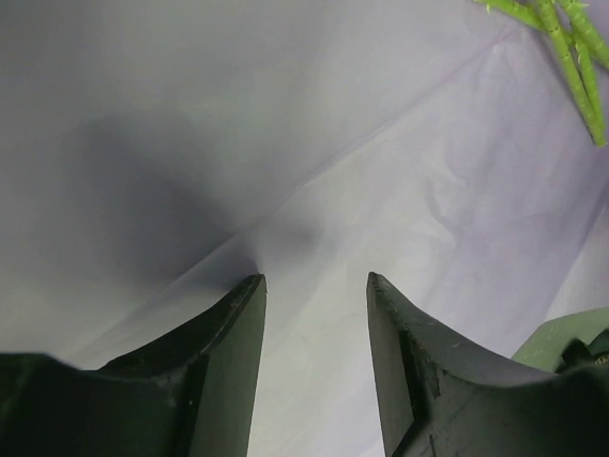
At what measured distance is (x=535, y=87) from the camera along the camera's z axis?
0.660 feet

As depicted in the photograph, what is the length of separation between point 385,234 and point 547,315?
0.25 m

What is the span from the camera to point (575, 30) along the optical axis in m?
0.18

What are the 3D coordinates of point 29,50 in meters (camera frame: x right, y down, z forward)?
(-0.057, -0.037, 0.087)

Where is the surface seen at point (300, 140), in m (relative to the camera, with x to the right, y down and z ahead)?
(-0.001, -0.028, 0.135)

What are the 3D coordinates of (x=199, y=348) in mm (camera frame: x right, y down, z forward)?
(-21, 24, 83)

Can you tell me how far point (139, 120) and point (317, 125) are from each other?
56 millimetres

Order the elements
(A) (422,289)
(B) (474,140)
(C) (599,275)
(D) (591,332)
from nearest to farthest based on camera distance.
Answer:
(B) (474,140) < (A) (422,289) < (C) (599,275) < (D) (591,332)

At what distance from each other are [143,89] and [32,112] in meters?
0.02

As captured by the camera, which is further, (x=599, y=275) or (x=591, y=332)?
(x=591, y=332)

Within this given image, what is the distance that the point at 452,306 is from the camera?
24.4 cm

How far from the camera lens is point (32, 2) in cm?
8.4

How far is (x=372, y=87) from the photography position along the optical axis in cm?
14.3

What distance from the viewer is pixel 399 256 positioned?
19.3 cm

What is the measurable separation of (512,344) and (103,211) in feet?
1.07

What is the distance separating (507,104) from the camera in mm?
193

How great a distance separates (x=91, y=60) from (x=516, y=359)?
375mm

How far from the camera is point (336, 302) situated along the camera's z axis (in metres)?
0.18

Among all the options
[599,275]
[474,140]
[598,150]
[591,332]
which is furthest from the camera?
[591,332]

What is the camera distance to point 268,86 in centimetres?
12.1

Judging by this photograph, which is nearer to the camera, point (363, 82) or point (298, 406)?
point (363, 82)

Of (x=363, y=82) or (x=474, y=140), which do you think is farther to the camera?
(x=474, y=140)

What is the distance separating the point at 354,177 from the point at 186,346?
0.307 feet
